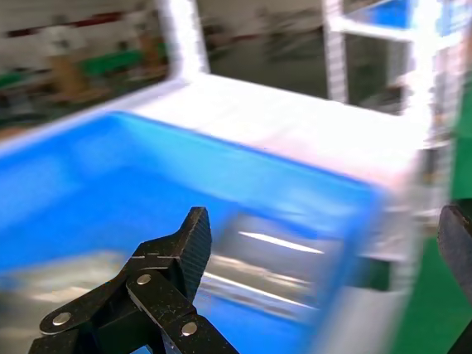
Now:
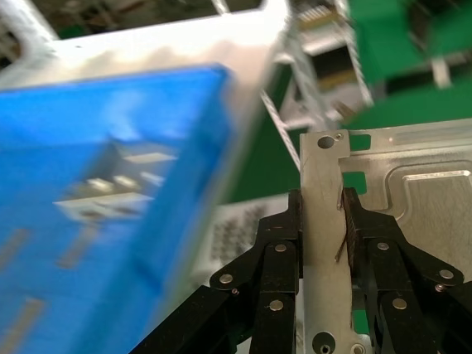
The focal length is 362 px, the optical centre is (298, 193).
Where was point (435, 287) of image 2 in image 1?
on the gripper
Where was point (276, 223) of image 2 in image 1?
on the gripper
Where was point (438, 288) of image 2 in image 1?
on the gripper
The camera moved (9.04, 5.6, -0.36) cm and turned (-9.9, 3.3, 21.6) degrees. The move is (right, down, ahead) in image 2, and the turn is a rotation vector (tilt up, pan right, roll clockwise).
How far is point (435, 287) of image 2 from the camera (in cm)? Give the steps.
In image 1: it moves with the camera, so can't triangulate
Depth by eye ≈ 10.3 cm
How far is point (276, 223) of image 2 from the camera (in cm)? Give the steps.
In image 1: it moves with the camera, so can't triangulate
Depth by eye ≈ 13.7 cm
